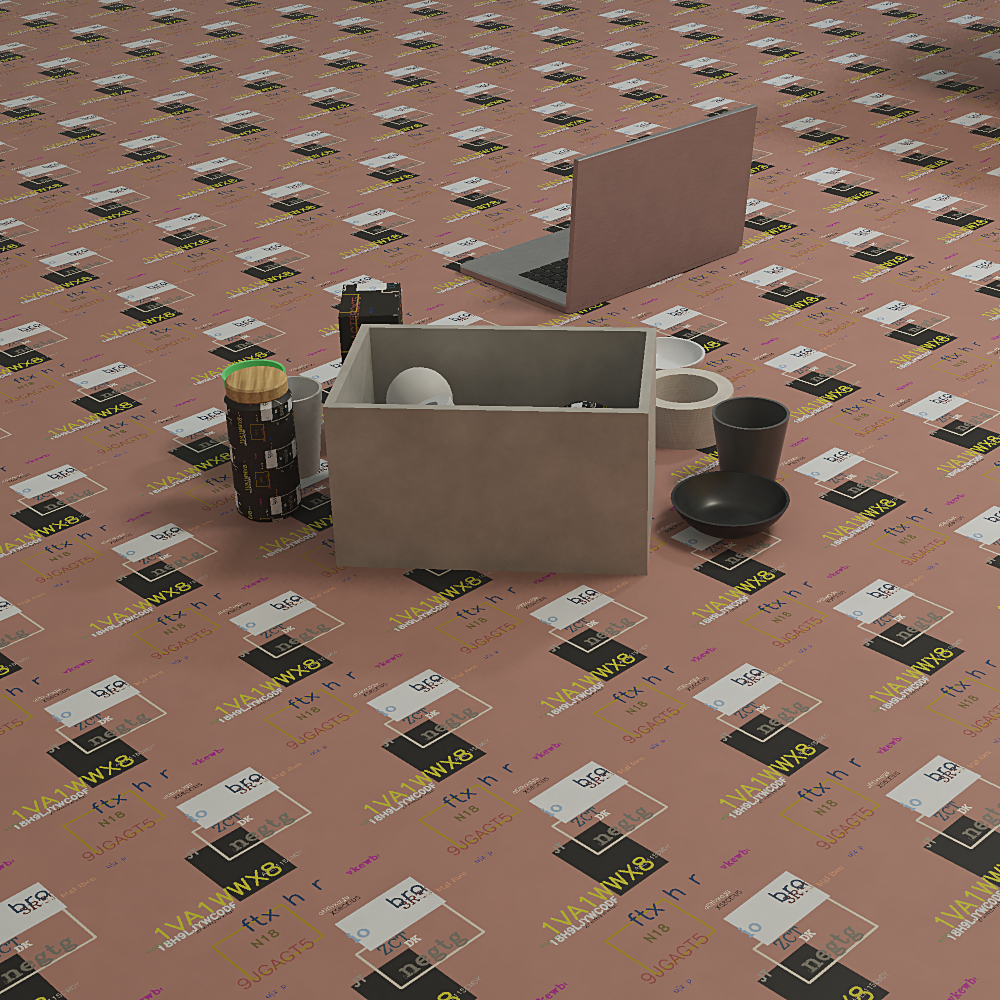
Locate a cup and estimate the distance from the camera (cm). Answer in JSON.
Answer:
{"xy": [750, 434], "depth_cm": 179.3}

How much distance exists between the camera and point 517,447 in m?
1.647

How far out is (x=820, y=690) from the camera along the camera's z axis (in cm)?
151.7

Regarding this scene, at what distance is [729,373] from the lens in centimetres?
210.0

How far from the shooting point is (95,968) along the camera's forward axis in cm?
124.6

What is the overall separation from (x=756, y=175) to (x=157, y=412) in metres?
1.122

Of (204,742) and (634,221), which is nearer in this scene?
(204,742)

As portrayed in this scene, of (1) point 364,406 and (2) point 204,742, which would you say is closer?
(2) point 204,742

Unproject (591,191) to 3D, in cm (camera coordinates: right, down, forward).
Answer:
(11.3, -38.0, 220.0)

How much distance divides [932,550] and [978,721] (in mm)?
284

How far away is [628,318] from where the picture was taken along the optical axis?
225.9cm

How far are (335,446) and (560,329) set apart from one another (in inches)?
10.91

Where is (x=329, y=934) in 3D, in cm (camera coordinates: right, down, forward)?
(-12.1, 30.9, 126.9)

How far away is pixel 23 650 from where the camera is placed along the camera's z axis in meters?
1.615

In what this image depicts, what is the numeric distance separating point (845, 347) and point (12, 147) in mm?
1559

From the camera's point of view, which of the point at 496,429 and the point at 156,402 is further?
the point at 156,402

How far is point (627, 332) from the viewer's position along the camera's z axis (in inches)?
70.34

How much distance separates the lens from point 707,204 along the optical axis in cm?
236.4
